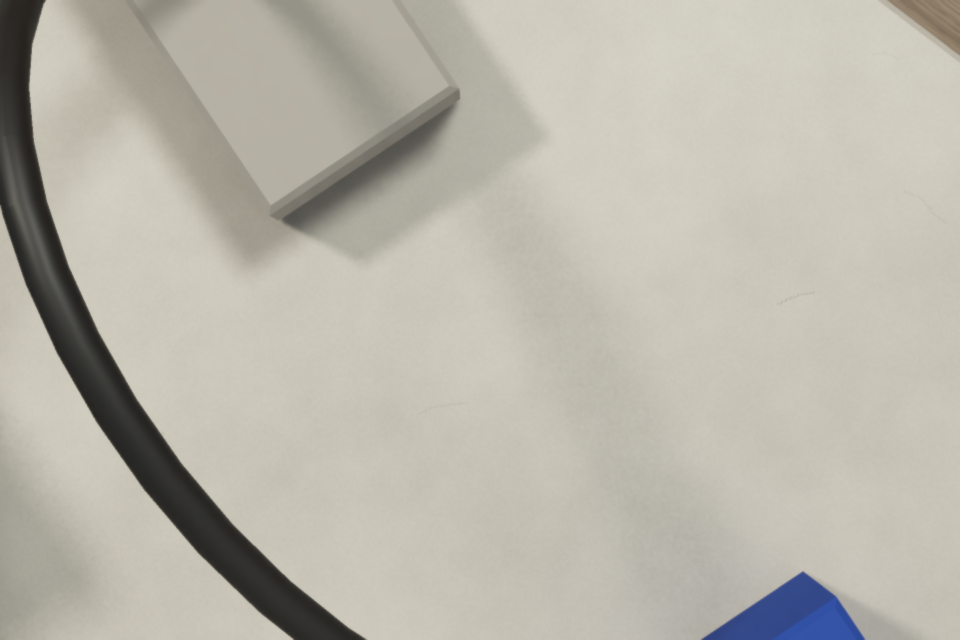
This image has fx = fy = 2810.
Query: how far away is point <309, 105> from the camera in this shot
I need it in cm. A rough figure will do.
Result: Around 76 centimetres.
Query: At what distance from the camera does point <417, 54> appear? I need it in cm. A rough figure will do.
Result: Close to 76 centimetres.
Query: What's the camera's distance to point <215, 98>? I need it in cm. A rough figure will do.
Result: Estimated at 76 centimetres.
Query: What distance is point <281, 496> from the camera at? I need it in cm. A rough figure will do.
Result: About 80 centimetres.
